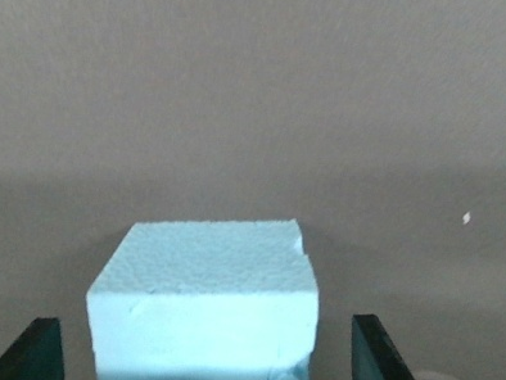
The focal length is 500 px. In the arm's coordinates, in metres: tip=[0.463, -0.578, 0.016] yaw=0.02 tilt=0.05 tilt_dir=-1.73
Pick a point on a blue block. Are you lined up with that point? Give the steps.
Blue block: at (206, 343)
Where the gripper would land: (209, 348)
Offset right in the image ≈ 0.002 m
Offset up in the image ≈ 0.019 m
Image right, in the arm's axes = (cos(yaw), sin(yaw)) = (cos(0.02), sin(0.02)) = (1.000, 0.020)
Image up, in the arm's axes = (-sin(yaw), cos(yaw)) = (-0.020, 1.000)
Move = offset right · image right + offset up · image up = 0.002 · (1.000, 0.020) + 0.019 · (-0.020, 1.000) = (0.002, 0.019) m
New position = tip + move = (0.463, -0.578) + (0.002, 0.019) = (0.465, -0.559) m
Length of the move = √(0.002² + 0.019²) = 0.019 m
Lined up (within 0.02 m)? 0.019 < 0.02, so yes
